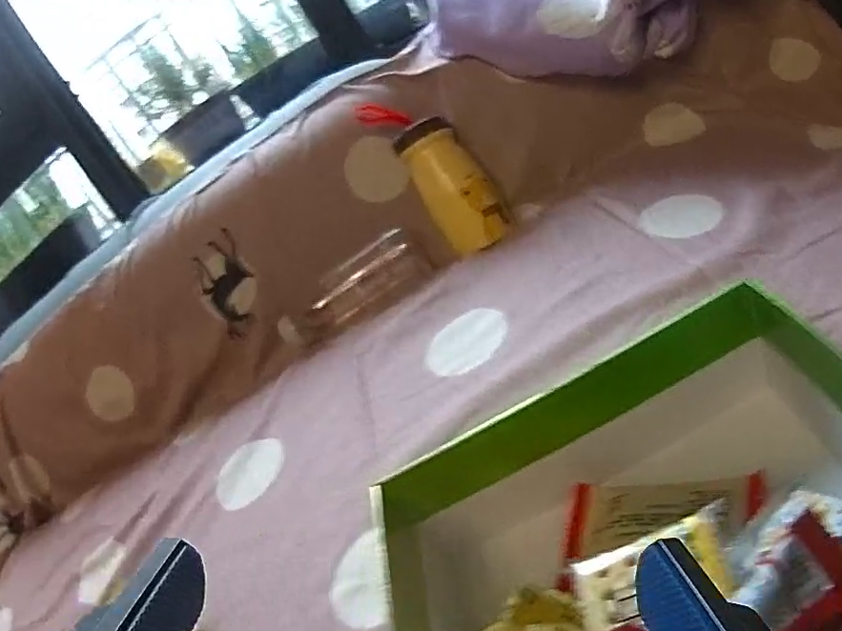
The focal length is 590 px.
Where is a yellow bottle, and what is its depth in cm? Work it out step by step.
Location: (462, 200)
Endpoints: (423, 201), (480, 168)
Span in pixels = sqrt((480 - 423)**2 + (201 - 168)**2) = 66 px
Physical span ~ 6.4 cm
Depth = focal length * physical span / span in pixels = 590 * 6.4 / 66 = 57.2 cm
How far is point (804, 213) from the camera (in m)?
0.352
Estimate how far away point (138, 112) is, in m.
1.119
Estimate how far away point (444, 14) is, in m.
0.526
